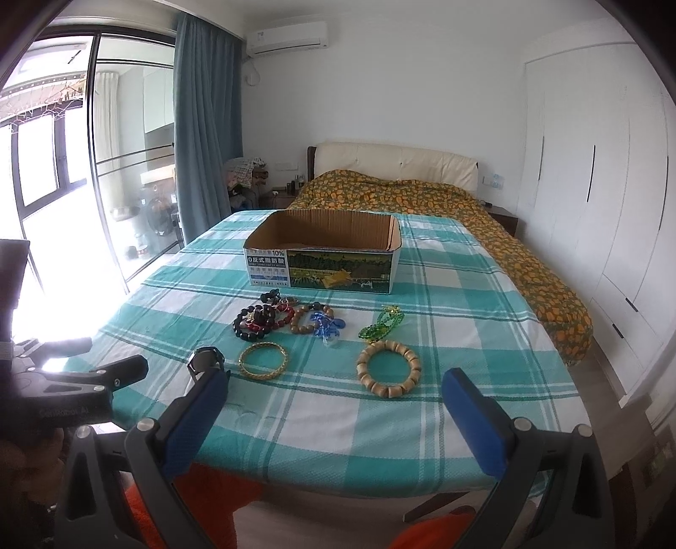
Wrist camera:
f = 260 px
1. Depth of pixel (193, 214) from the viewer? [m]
1.797 metres
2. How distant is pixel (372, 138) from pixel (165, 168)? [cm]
217.7 centimetres
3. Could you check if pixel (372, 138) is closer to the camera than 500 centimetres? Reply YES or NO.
YES
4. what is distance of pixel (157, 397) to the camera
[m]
0.268 metres
